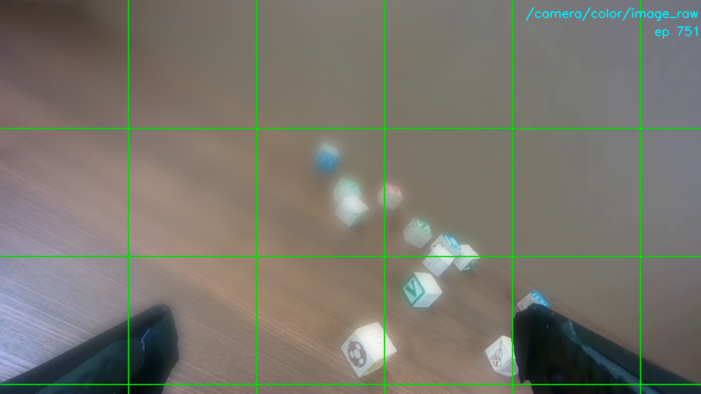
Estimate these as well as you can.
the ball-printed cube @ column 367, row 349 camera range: 292 mm
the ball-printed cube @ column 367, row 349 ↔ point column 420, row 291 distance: 137 mm
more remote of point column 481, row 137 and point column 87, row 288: point column 481, row 137
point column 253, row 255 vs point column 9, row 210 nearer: point column 9, row 210
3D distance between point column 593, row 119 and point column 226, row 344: 578 mm
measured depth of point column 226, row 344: 259 mm
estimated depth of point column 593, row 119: 532 mm
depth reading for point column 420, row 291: 411 mm
